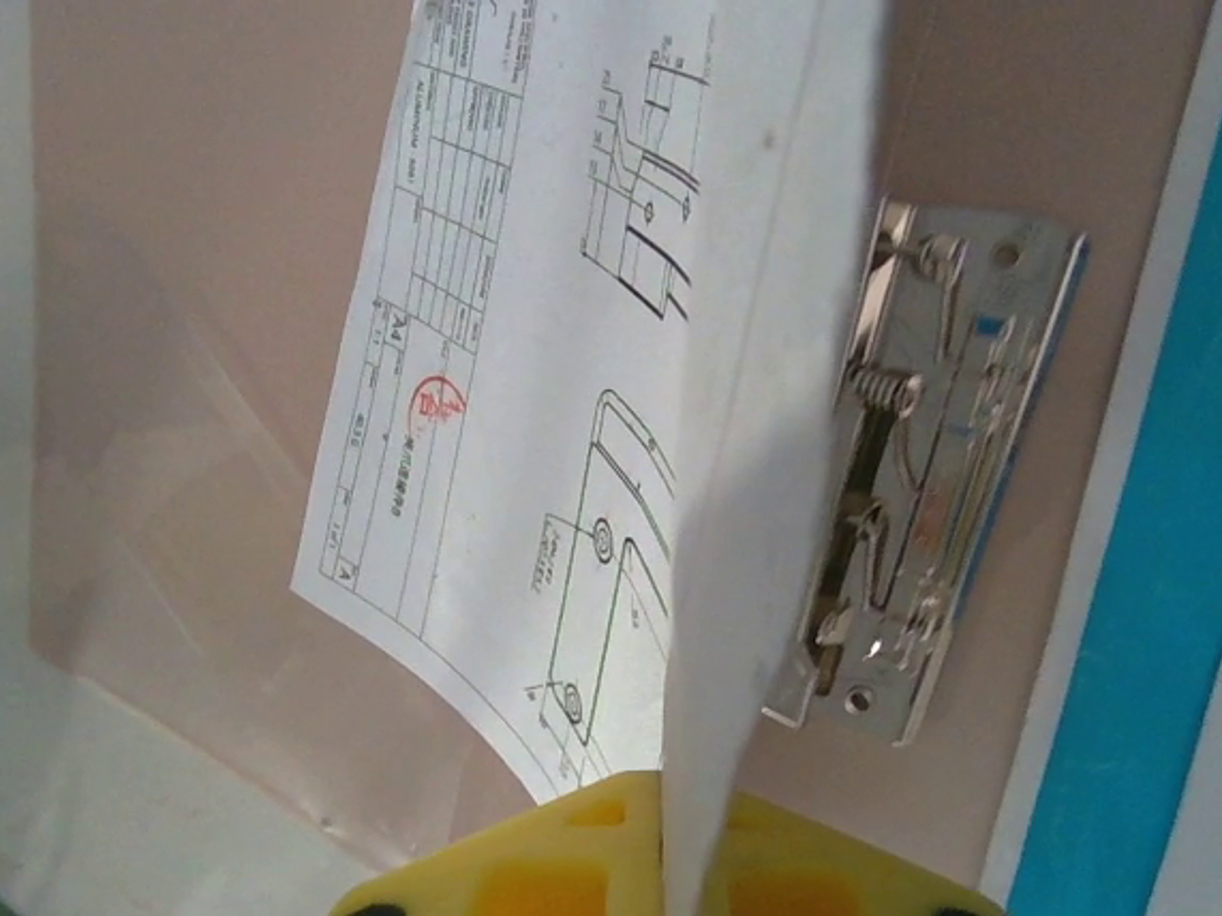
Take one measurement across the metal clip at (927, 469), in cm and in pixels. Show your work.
Physical size ≈ 10.2 cm
Opposite edges: (867, 733), (987, 211)
Size in the image = √((987 - 867)² + (733 - 211)²) = 536 px
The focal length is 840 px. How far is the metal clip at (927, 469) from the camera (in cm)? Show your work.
Distance from the camera = focal length × physical size / size in the image = 840 × 10.2 / 536 = 16.0 cm
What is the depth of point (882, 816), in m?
0.174
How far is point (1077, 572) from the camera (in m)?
0.149
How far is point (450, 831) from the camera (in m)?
0.229
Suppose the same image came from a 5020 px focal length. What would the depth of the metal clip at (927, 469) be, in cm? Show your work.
Distance from the camera = focal length × physical size / size in the image = 5020 × 10.2 / 536 = 95.5 cm
